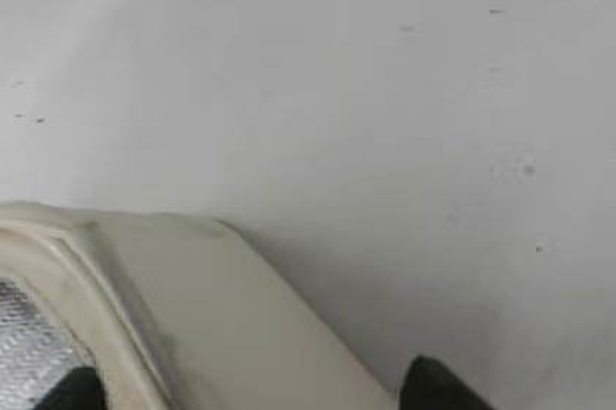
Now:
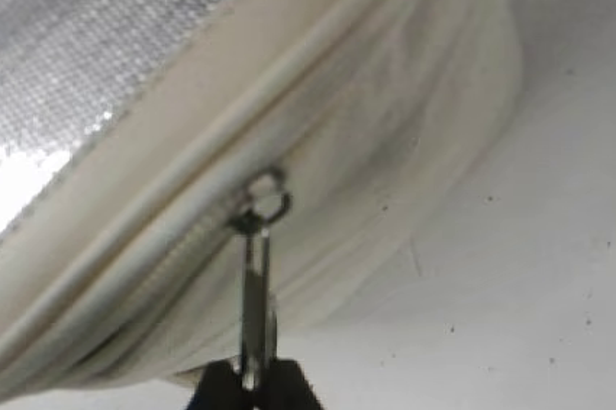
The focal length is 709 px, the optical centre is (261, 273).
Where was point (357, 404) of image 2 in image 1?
out of view
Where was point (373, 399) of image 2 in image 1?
out of view
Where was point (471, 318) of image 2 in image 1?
out of view
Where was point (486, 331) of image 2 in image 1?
out of view
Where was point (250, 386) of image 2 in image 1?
on the gripper
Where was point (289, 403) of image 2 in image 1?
on the gripper
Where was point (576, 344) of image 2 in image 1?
out of view
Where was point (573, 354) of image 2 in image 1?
out of view
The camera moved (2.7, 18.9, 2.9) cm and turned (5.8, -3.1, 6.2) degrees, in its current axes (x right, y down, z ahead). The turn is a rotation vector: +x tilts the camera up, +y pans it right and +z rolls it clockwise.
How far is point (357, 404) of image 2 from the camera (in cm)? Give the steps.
In image 1: out of view, so can't triangulate
Depth by eye: about 21.7 cm
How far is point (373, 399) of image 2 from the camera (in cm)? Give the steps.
In image 1: out of view, so can't triangulate
Depth by eye: about 21.6 cm
